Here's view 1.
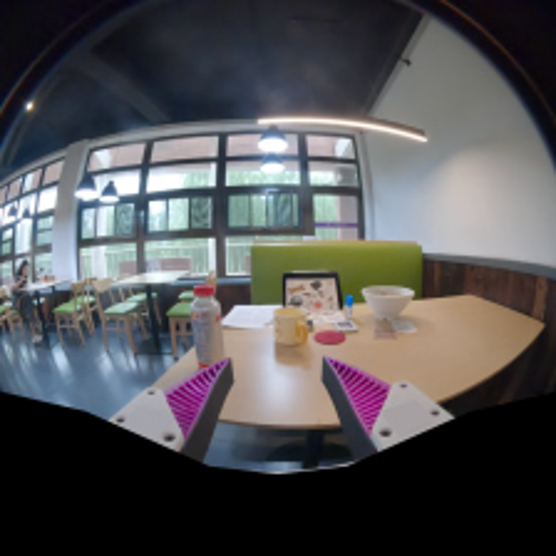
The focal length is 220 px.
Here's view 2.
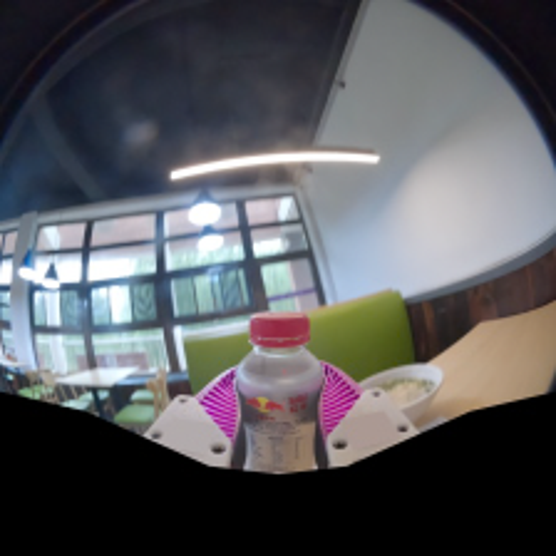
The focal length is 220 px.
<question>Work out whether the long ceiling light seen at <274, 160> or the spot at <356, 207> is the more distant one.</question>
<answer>The spot at <356, 207>.</answer>
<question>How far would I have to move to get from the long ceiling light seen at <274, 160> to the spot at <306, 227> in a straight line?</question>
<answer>227 centimetres.</answer>
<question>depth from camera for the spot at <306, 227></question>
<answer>322 centimetres.</answer>
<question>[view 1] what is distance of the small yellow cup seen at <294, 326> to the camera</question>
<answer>53 centimetres.</answer>
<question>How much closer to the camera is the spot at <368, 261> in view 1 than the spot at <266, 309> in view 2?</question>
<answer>150 centimetres.</answer>
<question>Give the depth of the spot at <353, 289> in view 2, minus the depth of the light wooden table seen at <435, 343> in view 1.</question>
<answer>188 centimetres.</answer>
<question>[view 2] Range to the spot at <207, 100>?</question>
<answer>152 centimetres.</answer>
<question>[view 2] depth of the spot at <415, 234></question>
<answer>125 centimetres.</answer>
